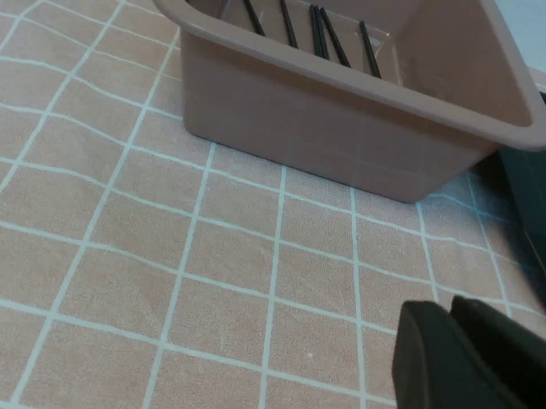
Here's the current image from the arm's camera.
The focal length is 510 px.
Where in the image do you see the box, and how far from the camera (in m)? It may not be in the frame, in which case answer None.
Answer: (x=333, y=142), 0.297 metres
